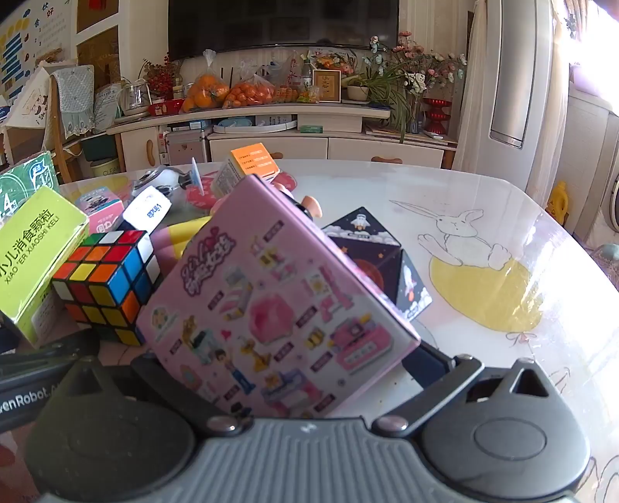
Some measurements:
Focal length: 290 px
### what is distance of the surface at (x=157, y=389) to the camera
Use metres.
about 0.066 metres

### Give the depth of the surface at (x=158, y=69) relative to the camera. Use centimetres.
about 110.6 centimetres

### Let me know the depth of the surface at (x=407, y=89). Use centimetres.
about 105.4 centimetres

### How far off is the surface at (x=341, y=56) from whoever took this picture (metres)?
about 1.111 metres

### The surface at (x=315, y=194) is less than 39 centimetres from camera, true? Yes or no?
yes

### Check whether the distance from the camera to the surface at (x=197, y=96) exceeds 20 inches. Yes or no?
yes

